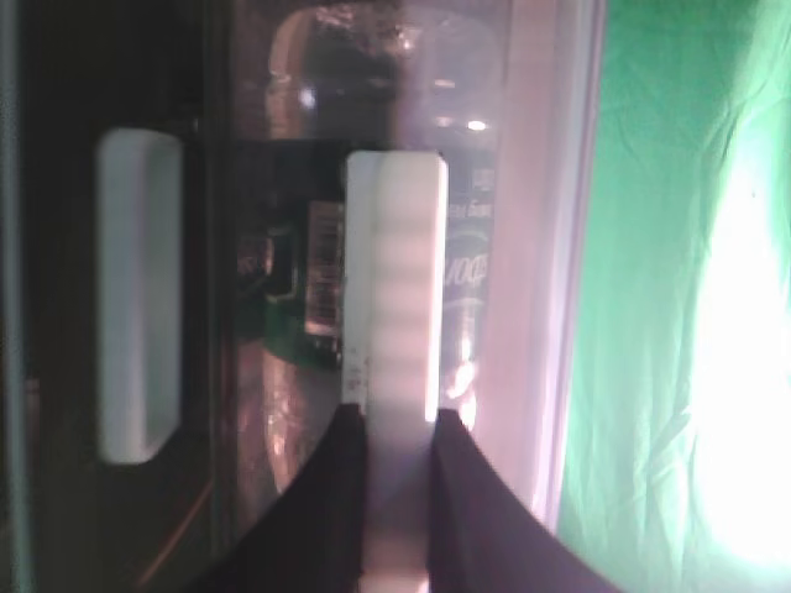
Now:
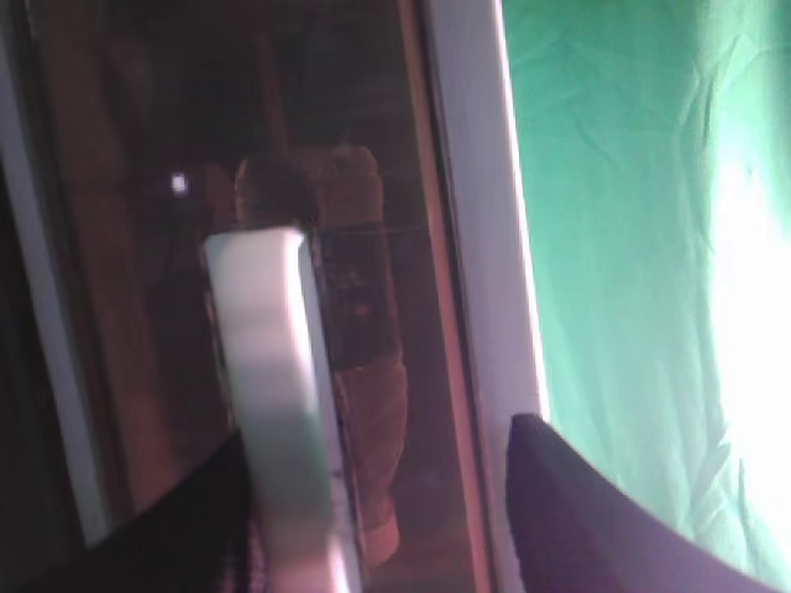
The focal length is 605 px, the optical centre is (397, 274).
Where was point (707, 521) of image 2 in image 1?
[660, 474]
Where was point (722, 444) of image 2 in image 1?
[684, 413]
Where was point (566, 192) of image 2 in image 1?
[600, 184]
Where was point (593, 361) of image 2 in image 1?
[593, 327]
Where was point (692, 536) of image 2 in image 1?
[644, 485]
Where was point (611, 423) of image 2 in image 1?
[597, 380]
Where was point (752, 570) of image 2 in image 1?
[687, 521]
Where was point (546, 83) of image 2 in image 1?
[602, 91]
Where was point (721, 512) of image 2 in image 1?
[672, 469]
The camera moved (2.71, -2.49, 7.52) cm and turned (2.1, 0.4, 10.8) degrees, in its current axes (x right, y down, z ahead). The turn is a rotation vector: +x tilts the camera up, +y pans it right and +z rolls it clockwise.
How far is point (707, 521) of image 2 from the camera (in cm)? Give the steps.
Same point in image 1: (660, 474)
Lens distortion: small
Corrected for the turn = (660, 474) rotated by (-2.1, -0.4, -10.8) degrees = (693, 445)
Shift in y = 445 − 521 = -76 px
Pixels from centre = 445 − 274 = 171 px
Depth = (focal length × move down − pixels from centre × move ahead) ÷ shift = (605 × (-2.49) − 171 × 7.52) ÷ (-76) = (-1506.45 − 1285.92) ÷ (-76) = -2792.37 ÷ (-76) = 36.7 cm
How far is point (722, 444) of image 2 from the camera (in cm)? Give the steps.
Same point in image 1: (684, 413)
Lens distortion: small
Corrected for the turn = (684, 413) rotated by (-2.1, -0.4, -10.8) degrees = (704, 380)
Shift in y = 380 − 444 = -64 px
Pixels from centre = 380 − 274 = 106 px
Depth = (focal length × move down − pixels from centre × move ahead) ÷ shift = (605 × (-2.49) − 106 × 7.52) ÷ (-64) = (-1506.45 − 797.12) ÷ (-64) = -2303.57 ÷ (-64) = 36.0 cm
